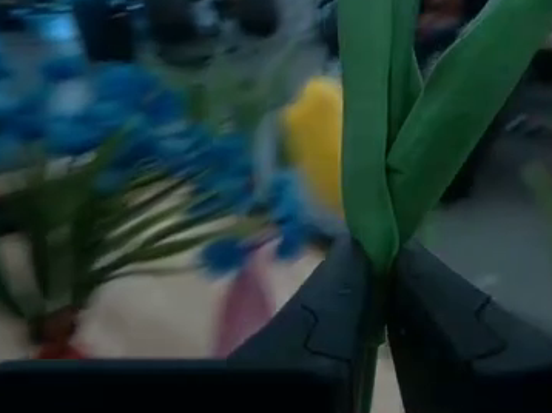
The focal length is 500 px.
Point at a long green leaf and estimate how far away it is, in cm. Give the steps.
Position in the image: (484, 62)
Opposite edges: (473, 23), (528, 63)
Size in pixels = sqrt((528 - 473)^2 + (63 - 23)^2) = 68 px
True size ≈ 1.3 cm
Depth = focal length * true size / size in pixels = 500 * 1.3 / 68 = 9.6 cm
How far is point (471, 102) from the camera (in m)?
0.099
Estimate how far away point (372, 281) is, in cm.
8.9
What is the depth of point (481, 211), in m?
2.404
